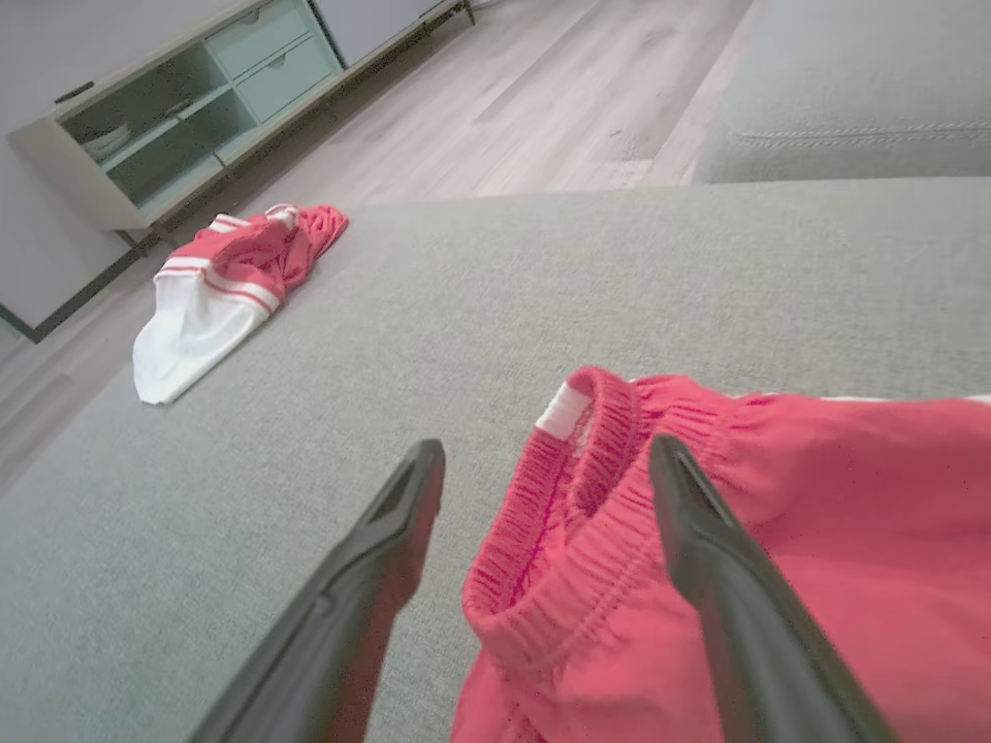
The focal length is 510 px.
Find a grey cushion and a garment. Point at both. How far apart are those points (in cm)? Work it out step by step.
Grey cushion: at (839, 287), depth ≈ 22.6 cm
Garment: at (224, 282), depth ≈ 39.2 cm
Offset in the image plane ≈ 38.4 cm
Depth offset = 39.2 - 22.6 = 16.6 cm
Distance = √(offset in the image plane² + depth offset²) = √(38.4² + 16.6²) = 41.8 cm
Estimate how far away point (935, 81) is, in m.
0.37
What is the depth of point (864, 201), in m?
0.27
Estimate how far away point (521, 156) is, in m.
1.37
